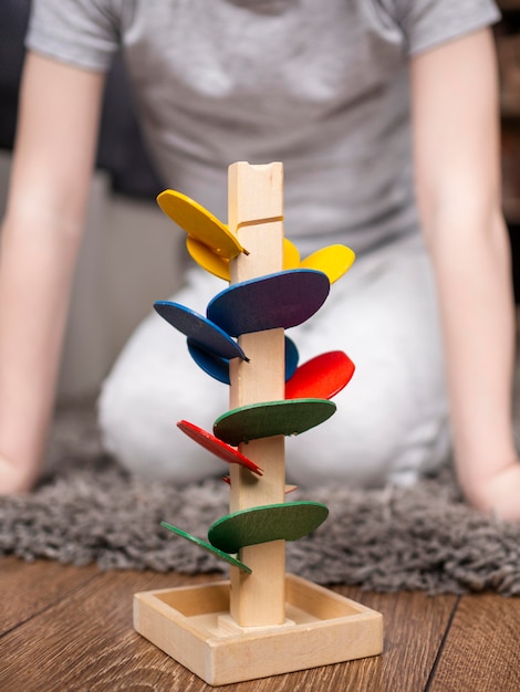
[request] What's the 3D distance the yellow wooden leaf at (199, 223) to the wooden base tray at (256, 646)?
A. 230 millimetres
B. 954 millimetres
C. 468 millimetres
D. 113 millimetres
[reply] A. 230 millimetres
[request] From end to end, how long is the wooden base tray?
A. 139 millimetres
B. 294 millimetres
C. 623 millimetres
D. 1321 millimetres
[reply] A. 139 millimetres
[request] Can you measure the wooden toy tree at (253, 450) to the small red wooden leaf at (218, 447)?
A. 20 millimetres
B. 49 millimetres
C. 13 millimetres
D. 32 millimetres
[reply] D. 32 millimetres
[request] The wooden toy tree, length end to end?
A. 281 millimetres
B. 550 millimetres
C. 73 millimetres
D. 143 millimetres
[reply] A. 281 millimetres
